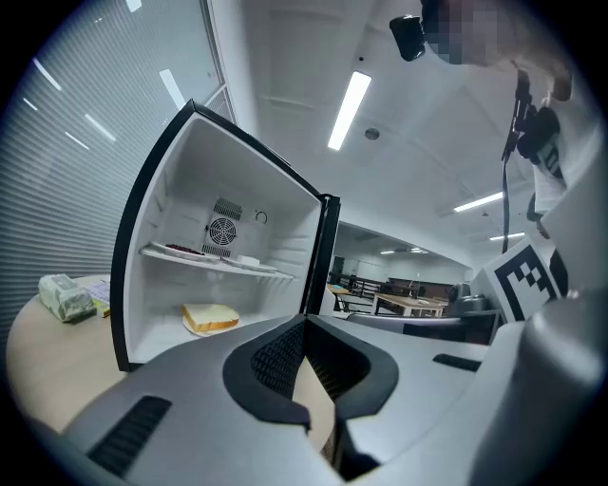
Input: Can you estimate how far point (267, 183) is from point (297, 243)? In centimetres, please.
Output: about 19.5 cm
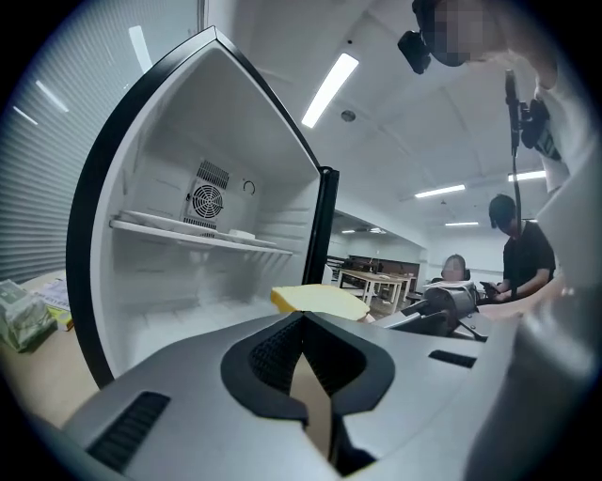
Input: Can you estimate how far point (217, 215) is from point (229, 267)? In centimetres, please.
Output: about 15.7 cm
